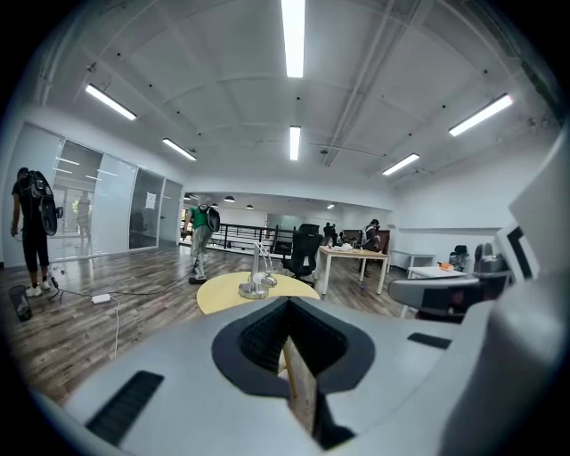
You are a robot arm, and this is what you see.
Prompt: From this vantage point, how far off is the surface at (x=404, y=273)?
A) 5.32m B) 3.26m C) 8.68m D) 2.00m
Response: B)

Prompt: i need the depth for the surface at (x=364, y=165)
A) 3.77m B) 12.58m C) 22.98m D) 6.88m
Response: A)

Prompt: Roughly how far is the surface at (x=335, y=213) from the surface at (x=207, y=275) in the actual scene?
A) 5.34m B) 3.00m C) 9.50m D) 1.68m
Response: A)

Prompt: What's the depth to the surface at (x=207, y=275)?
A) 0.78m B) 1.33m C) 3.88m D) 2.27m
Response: D)

